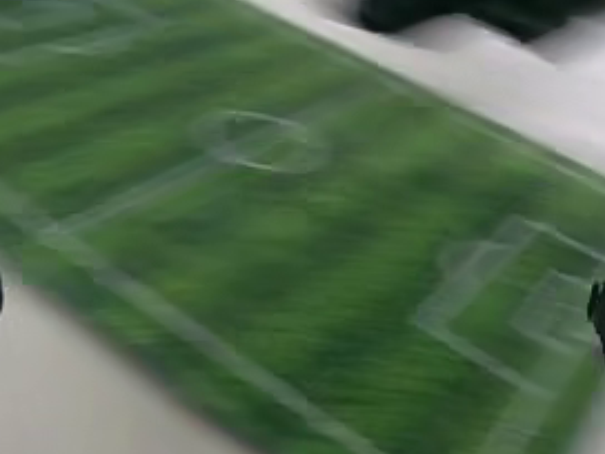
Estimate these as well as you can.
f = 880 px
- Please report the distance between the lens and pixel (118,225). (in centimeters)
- 19.7 cm, roughly.
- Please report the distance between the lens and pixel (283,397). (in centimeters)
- 16.6 cm, roughly.
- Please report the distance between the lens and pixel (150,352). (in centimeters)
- 16.7 cm, roughly.
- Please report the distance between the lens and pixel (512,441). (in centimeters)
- 17.3 cm, roughly.
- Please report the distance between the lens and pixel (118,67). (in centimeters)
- 26.4 cm, roughly.
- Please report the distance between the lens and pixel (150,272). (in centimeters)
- 18.6 cm, roughly.
